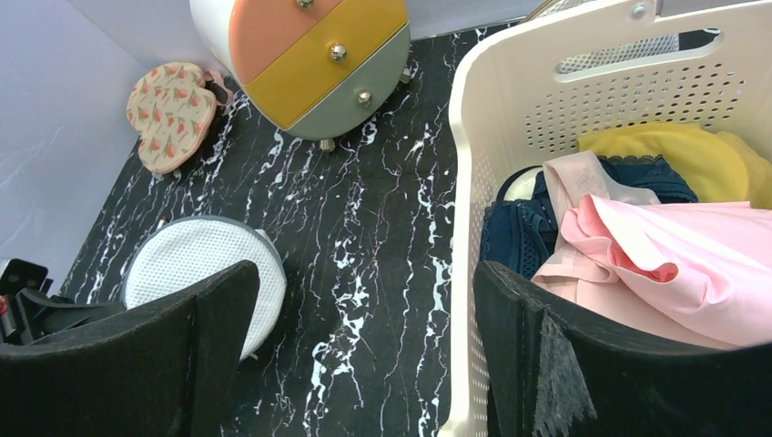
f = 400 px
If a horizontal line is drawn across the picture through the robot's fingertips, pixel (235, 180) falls above it.
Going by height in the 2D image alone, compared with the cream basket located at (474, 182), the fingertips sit lower.
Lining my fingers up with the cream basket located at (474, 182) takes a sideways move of 8.1 centimeters to the right.
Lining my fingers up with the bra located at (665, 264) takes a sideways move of 16.8 centimeters to the right.
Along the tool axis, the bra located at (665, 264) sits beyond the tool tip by 3.9 centimeters.
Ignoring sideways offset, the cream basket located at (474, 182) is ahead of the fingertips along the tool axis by 14.1 centimeters.
